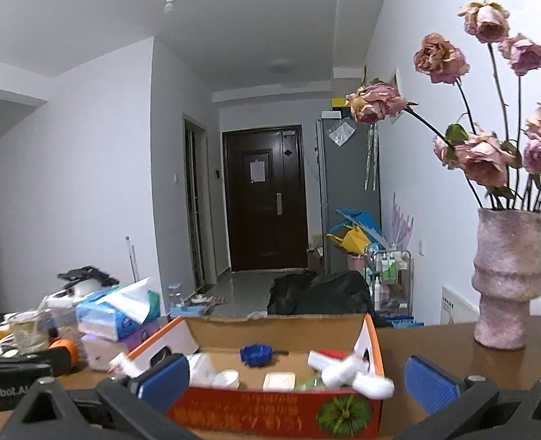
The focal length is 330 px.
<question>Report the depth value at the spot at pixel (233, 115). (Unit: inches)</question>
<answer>about 188.7 in</answer>
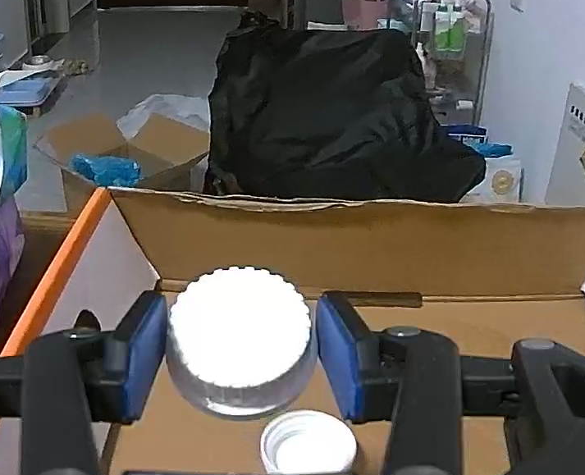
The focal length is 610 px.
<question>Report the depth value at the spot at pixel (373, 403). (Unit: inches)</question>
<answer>about 4.2 in</answer>
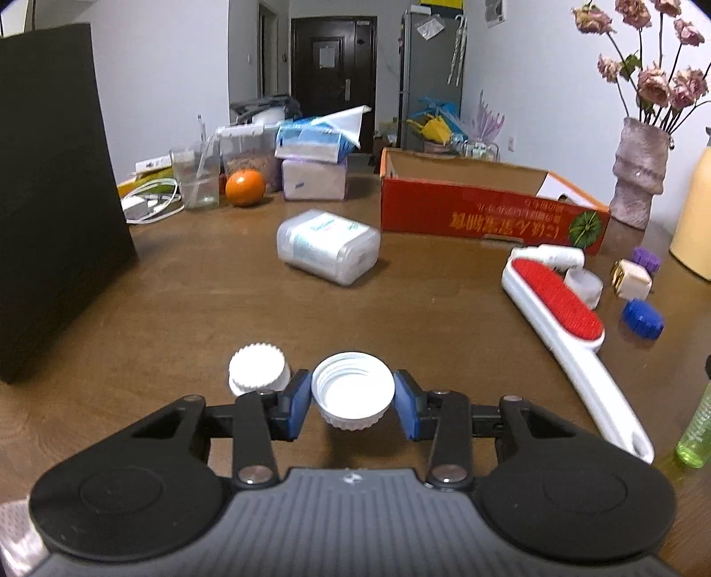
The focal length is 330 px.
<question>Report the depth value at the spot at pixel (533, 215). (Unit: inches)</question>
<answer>about 14.4 in</answer>
